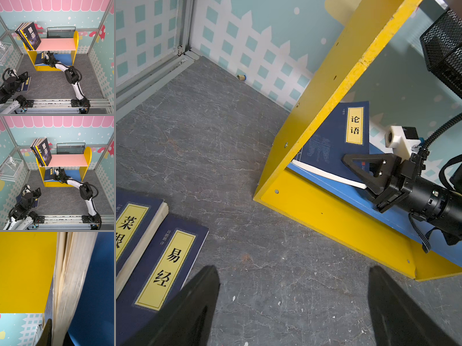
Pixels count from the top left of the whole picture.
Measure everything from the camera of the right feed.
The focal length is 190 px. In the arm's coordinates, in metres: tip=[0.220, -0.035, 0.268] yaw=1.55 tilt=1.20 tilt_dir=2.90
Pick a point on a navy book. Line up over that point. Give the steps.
Navy book: pixel (334, 134)
Going straight down, the gripper lands at: (196, 315)
Error right in the picture ≈ 0.146 m
Error up in the picture ≈ 0.254 m
Picture right, in the arm's axes = (cos(yaw), sin(yaw)) = (cos(1.55), sin(1.55)) = (0.021, 1.000)
Picture up, in the arm's axes = (-sin(yaw), cos(yaw)) = (-1.000, 0.021)
Move = error right × picture right + error up × picture up = 0.146 × (0.021, 1.000) + 0.254 × (-1.000, 0.021) = (-0.251, 0.151) m
New position = tip + move = (0.220, -0.035) + (-0.251, 0.151) = (-0.031, 0.116) m
Distance to move = √((-0.251)² + 0.151²) = 0.293 m
Lined up to begin with (within 0.02 m)? 0.293 ≥ 0.02, so no
